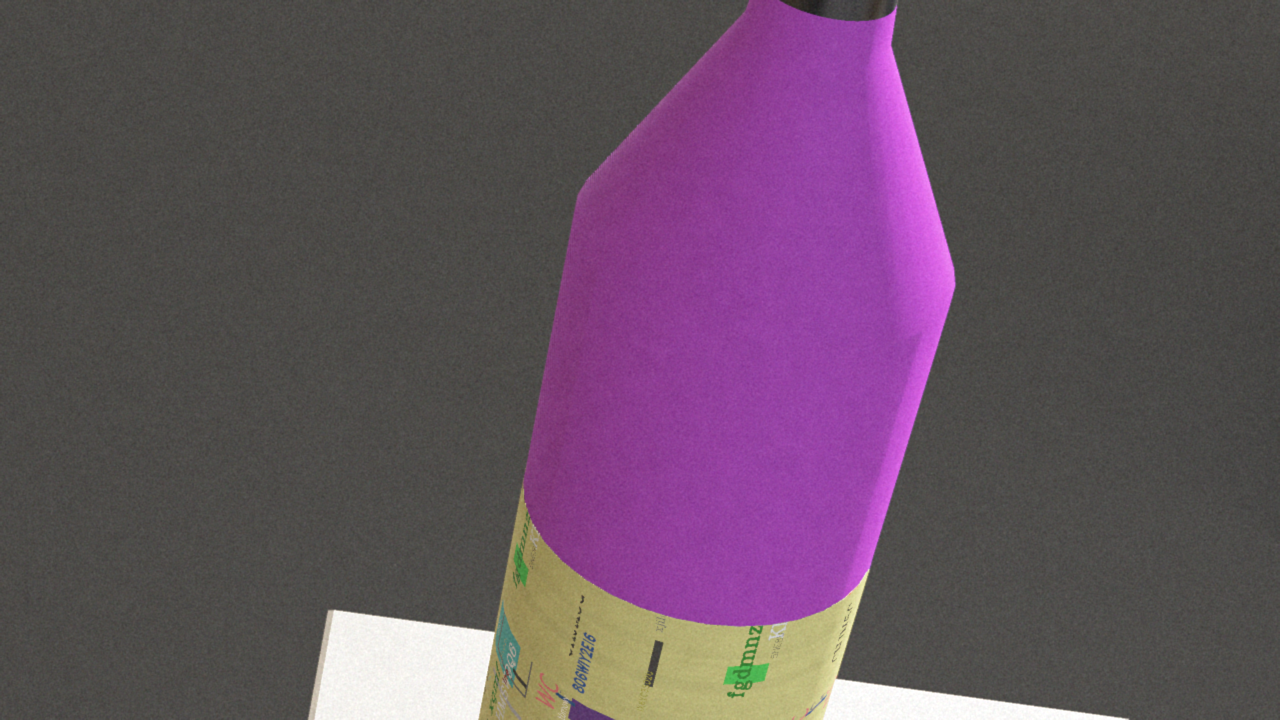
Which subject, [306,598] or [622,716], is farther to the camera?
[306,598]

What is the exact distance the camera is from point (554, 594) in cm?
52.3

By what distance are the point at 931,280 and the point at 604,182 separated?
0.07 metres

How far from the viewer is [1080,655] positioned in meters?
2.05

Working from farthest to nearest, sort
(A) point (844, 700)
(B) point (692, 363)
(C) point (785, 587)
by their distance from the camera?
(A) point (844, 700)
(C) point (785, 587)
(B) point (692, 363)

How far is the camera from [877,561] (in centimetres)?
211.6

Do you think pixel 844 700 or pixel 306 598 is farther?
pixel 306 598

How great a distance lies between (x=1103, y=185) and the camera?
2.87 m

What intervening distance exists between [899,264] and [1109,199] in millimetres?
2431

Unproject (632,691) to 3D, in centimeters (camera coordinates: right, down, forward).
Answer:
(-0.2, 7.8, 52.1)

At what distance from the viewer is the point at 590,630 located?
1.700 ft

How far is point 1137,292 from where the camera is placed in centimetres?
264.6

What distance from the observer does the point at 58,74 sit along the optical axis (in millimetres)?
2613

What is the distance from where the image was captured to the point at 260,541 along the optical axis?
1977mm

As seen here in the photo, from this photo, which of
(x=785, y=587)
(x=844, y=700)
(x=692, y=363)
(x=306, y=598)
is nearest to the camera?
(x=692, y=363)

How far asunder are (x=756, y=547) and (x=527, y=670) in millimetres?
78

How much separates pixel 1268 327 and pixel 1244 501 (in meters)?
0.39

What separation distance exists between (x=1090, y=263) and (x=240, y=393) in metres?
1.09

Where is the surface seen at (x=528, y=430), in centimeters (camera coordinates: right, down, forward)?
(-11.1, 7.0, 219.0)

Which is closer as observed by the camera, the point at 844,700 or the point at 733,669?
the point at 733,669

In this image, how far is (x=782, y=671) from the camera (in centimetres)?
52.3

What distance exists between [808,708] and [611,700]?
51mm

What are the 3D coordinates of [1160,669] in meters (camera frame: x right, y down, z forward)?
(0.485, 0.288, 2.057)
